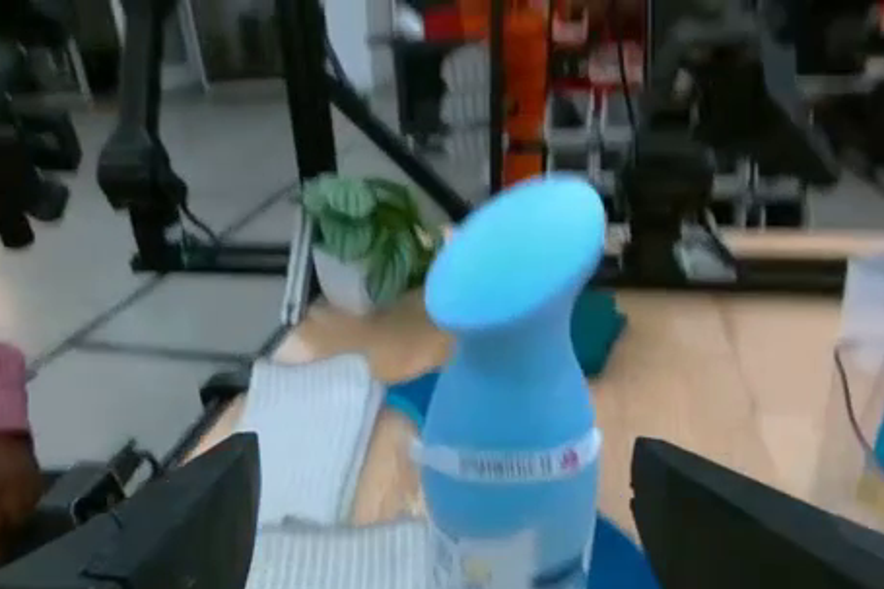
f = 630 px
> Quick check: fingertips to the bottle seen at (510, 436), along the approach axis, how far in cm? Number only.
6.6
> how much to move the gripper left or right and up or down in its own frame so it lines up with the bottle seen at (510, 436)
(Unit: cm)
right by 2.4 and down by 3.1
